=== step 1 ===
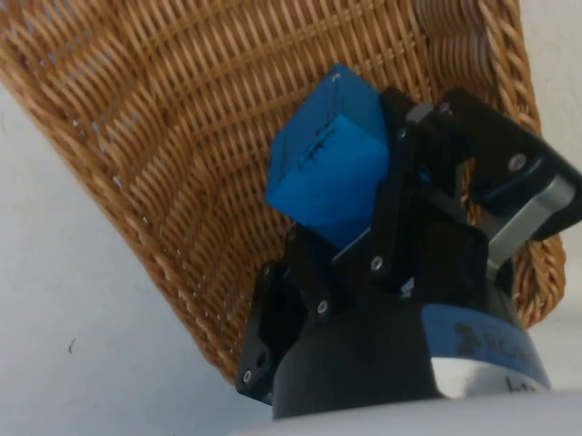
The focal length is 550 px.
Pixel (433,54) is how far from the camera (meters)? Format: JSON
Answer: {"estimate_m": 0.262}
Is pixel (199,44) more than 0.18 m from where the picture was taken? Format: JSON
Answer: {"estimate": true}
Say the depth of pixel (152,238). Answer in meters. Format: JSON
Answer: {"estimate_m": 0.266}
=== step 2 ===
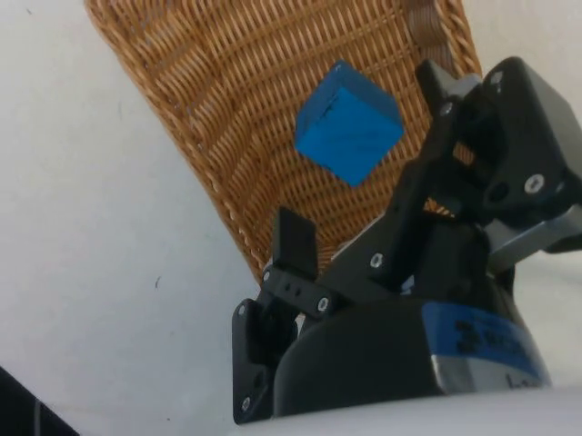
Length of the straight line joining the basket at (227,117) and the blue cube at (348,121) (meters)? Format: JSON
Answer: {"estimate_m": 0.097}
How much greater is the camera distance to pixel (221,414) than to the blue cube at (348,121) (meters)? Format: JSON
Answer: {"estimate_m": 0.302}
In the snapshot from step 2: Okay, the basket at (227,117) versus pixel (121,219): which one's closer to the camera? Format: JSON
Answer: {"estimate": "basket at (227,117)"}
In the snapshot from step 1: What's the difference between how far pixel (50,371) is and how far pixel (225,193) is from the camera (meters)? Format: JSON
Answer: {"estimate_m": 0.105}
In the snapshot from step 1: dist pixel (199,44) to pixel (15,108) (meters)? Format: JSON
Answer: {"estimate_m": 0.107}
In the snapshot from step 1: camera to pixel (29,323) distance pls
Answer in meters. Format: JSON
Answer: {"estimate_m": 0.381}
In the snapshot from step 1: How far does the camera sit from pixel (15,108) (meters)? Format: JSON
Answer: {"estimate_m": 0.286}
